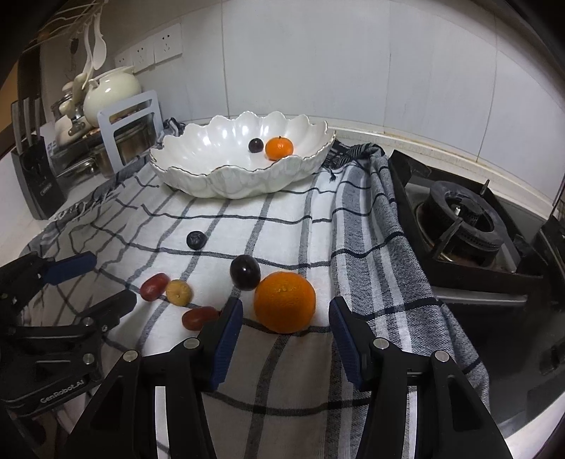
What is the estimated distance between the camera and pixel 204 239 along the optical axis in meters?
0.216

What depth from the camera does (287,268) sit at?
0.196 m

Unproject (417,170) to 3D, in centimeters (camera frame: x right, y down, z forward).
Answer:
(17.5, -9.6, 23.9)

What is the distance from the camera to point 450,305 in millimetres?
142

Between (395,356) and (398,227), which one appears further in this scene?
(398,227)

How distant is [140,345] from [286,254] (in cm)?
15.9

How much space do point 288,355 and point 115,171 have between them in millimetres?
466

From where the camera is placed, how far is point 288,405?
0.371 feet

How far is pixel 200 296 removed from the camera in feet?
0.574

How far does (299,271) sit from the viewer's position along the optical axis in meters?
0.190

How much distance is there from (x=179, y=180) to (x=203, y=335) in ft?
0.636

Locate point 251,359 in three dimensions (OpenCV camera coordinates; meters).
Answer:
(-0.024, 0.083, 0.138)

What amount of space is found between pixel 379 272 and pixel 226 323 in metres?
0.132

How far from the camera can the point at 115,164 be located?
32.6cm

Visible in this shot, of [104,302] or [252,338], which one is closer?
[104,302]

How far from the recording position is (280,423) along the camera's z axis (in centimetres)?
10.3

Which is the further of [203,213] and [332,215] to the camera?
[203,213]

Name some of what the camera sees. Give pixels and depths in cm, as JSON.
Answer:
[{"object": "dark plum", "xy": [245, 272], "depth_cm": 17.1}, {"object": "checked cloth", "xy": [282, 370], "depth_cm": 13.2}, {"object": "orange", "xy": [284, 302], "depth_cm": 13.8}]
